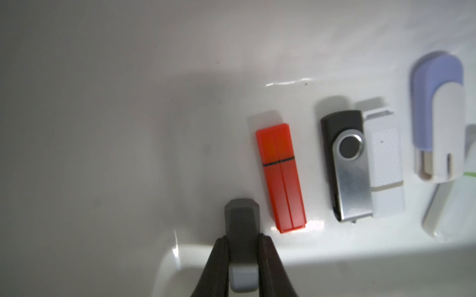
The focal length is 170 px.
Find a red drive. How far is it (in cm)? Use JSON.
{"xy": [275, 144], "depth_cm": 8.5}
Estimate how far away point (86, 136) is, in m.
0.088
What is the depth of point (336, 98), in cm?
8.3
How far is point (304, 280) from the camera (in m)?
0.105
